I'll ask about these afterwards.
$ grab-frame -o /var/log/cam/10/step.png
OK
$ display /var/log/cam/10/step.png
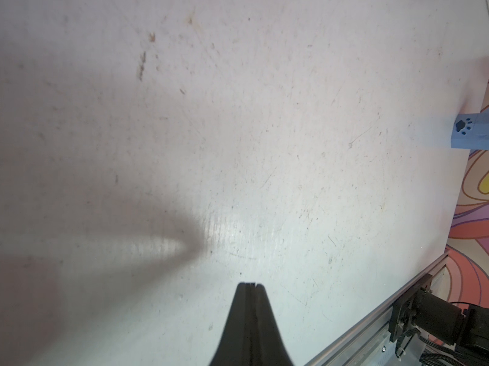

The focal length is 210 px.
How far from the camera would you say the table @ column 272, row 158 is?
0.126 meters.
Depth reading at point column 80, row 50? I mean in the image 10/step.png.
0.069 meters.
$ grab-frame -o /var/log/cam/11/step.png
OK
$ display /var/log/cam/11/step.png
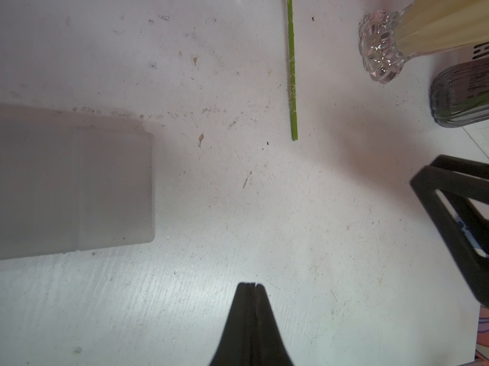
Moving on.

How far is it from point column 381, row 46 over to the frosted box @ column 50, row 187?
0.367 meters.
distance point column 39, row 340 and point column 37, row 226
0.077 meters.
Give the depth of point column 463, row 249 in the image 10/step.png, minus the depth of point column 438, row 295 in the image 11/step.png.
0.151 meters.
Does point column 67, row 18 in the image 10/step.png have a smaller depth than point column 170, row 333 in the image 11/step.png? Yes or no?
Yes.
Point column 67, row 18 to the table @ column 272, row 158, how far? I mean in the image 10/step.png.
0.101 meters.
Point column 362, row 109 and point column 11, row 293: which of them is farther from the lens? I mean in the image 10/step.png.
Point column 362, row 109.
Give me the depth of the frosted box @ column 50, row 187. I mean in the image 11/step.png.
0.117 meters.
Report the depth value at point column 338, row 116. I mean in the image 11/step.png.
0.254 meters.
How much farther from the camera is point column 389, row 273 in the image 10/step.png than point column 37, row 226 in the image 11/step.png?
0.184 meters.
